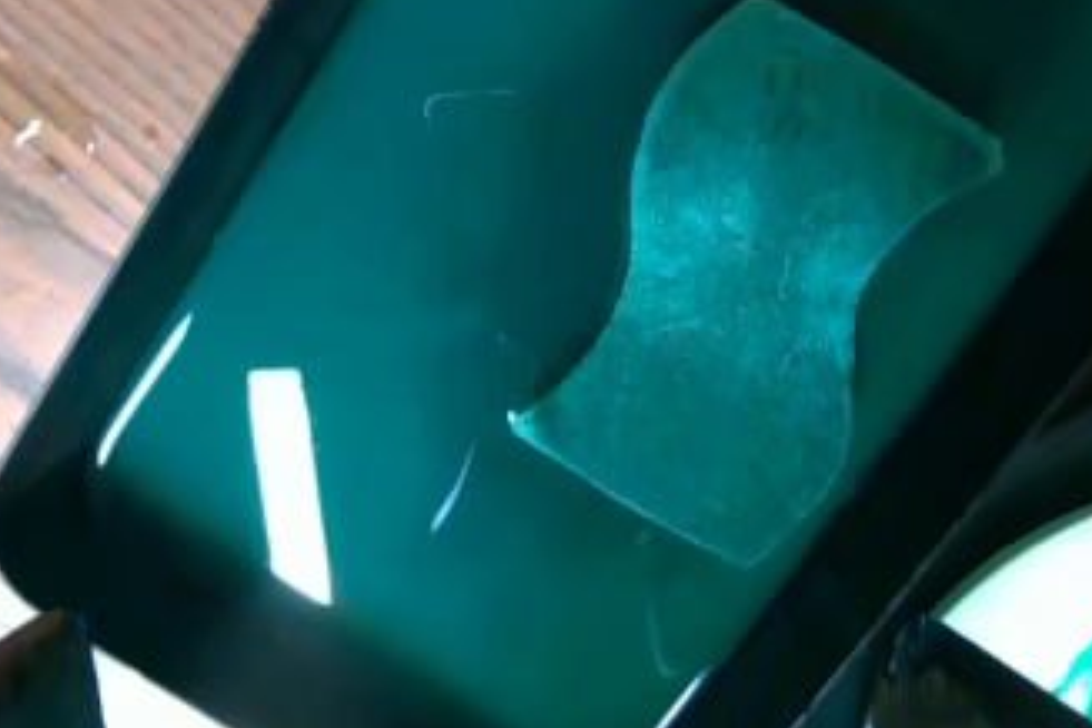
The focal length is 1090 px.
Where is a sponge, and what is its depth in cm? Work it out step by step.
Location: (803, 155)
Edge pixels: (634, 509), (867, 54)
Apparent size = sqrt((867 - 634)^2 + (509 - 54)^2) = 511 px
True size: about 12.6 cm
Depth = focal length * true size / apparent size = 1090 * 12.6 / 511 = 26.9 cm
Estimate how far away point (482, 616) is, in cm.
29.4
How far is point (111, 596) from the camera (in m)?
0.280
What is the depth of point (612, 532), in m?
0.287
